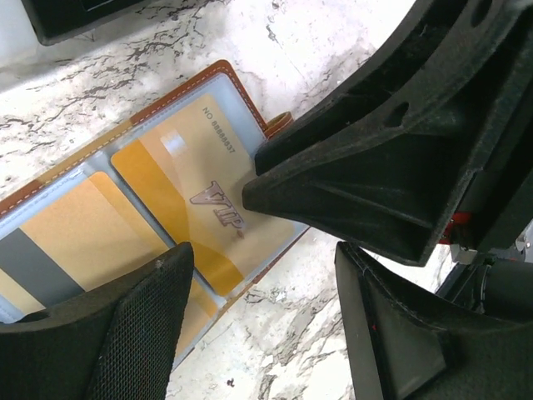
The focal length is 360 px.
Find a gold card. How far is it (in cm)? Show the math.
Position in the image: (183, 166)
Edges: (158, 125), (266, 260)
Size in the image = sqrt((266 - 158)^2 + (260 - 125)^2) = 173 px
Physical size ≈ 8.6 cm
Distance = focal length * physical size / size in the image = 360 * 8.6 / 173 = 17.9 cm
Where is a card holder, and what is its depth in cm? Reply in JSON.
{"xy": [141, 195], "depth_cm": 15.5}
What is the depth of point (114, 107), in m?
0.156
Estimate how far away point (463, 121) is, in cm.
10.1
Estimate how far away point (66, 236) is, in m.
0.137
